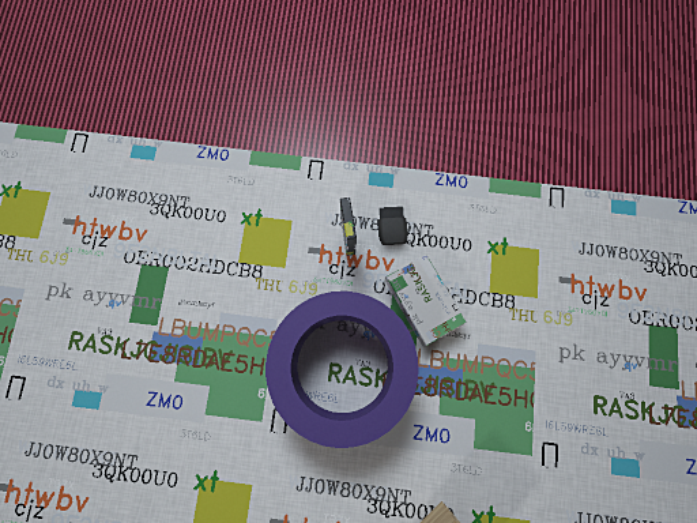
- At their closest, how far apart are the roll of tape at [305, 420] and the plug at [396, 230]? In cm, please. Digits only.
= 5.3
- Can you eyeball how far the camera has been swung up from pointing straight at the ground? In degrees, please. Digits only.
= 12
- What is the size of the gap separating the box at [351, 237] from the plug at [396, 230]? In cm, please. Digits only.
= 2.3
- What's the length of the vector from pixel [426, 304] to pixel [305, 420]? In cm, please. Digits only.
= 13.2
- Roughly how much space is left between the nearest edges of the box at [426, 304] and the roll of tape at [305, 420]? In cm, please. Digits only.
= 1.0
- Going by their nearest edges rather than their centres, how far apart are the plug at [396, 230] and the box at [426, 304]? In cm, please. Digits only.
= 1.9
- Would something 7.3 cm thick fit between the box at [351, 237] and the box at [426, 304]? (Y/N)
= N
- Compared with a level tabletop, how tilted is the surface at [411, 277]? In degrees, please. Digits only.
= 0
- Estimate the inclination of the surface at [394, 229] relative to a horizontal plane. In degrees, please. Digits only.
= 0
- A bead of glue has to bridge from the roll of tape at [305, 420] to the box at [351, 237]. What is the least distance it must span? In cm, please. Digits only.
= 3.8
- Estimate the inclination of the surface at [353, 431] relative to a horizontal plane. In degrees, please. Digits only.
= 0
